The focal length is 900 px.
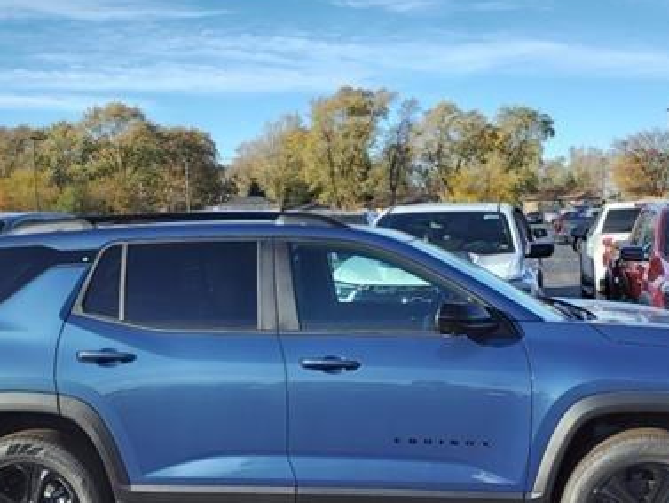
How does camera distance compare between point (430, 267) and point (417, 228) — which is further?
point (417, 228)

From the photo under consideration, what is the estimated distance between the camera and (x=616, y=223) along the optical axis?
1758 cm

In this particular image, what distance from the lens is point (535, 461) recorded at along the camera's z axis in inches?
152

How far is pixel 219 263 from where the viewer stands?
425cm

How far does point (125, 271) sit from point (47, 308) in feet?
1.30

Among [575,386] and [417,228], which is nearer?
[575,386]

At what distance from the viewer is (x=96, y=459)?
4225 millimetres

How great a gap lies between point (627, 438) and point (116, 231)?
2575 mm

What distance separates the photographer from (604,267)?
42.5 feet

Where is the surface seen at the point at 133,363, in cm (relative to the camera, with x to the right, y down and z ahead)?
(-90, 51, 406)

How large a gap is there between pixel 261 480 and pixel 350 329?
2.58ft

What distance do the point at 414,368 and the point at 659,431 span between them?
113 centimetres

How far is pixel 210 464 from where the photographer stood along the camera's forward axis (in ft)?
13.2

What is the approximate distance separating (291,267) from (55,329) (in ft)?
3.69

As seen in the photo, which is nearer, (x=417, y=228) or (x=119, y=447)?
(x=119, y=447)

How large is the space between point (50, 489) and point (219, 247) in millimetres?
1403

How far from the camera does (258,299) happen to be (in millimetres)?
4156

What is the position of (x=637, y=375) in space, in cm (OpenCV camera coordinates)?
(131, 53, 382)

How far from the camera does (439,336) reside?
3968 mm

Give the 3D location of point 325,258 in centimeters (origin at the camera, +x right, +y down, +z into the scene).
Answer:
(-4, 4, 432)

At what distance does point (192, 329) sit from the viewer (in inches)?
162
